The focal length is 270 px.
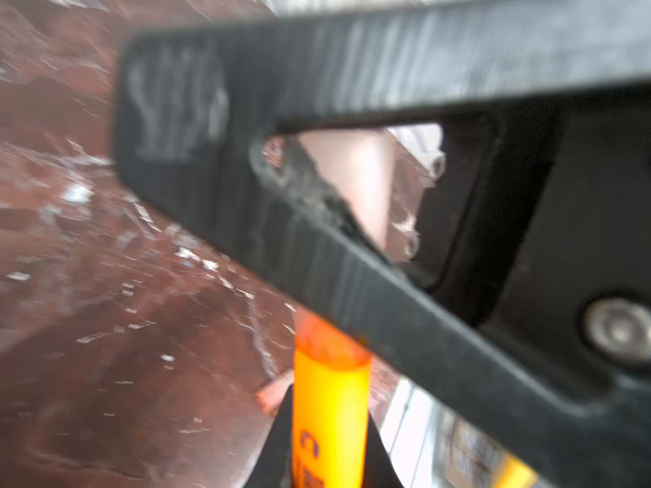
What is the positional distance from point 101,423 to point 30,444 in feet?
0.105

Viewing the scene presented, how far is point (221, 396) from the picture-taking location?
0.705ft

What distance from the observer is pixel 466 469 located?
0.273m

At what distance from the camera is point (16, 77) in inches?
10.39

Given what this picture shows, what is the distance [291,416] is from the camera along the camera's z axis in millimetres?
80

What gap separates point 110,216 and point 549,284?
0.303 m

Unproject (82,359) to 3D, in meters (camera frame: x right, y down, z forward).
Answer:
(-0.167, 0.074, 0.187)

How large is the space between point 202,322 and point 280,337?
0.071m

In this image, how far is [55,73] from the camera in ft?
0.943

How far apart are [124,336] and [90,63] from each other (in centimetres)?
30.8

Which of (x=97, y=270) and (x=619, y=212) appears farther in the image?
(x=97, y=270)

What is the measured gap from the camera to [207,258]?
0.266 metres

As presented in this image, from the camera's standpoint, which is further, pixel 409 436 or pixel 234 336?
pixel 409 436

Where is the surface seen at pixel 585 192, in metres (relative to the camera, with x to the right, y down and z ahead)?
(0.038, -0.007, 0.040)

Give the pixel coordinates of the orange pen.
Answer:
(331, 423)

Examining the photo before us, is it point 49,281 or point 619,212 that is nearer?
point 619,212

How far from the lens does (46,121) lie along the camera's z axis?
25.7 cm

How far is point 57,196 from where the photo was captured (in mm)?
230
